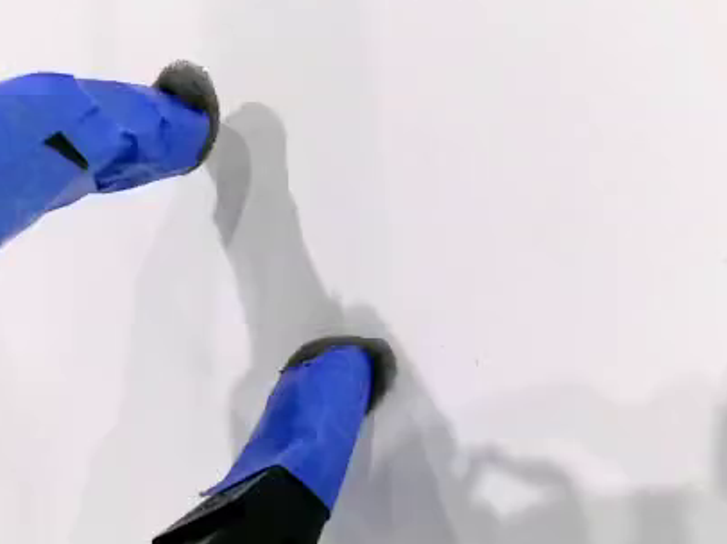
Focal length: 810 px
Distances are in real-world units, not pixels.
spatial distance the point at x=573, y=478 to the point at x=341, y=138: 0.07m.
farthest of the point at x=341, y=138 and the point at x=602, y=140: The point at x=341, y=138.
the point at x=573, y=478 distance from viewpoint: 0.13m.
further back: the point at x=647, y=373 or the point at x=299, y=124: The point at x=299, y=124.
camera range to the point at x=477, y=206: 0.13m.
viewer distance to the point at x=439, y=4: 0.13m.
